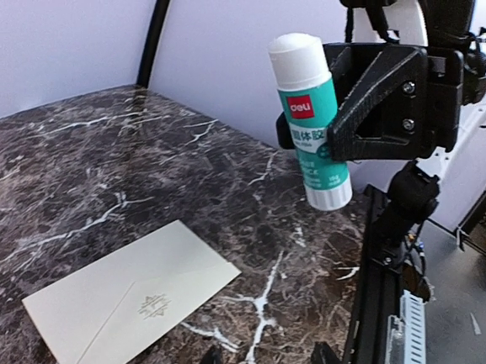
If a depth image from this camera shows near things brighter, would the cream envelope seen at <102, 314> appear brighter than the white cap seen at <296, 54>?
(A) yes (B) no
B
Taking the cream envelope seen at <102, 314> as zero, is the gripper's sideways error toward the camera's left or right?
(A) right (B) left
A
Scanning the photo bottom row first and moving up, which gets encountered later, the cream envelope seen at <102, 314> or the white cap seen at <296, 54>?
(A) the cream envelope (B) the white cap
B
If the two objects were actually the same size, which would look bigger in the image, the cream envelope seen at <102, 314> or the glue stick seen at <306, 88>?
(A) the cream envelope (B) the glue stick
B
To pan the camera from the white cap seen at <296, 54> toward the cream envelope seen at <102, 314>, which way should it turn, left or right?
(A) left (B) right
A
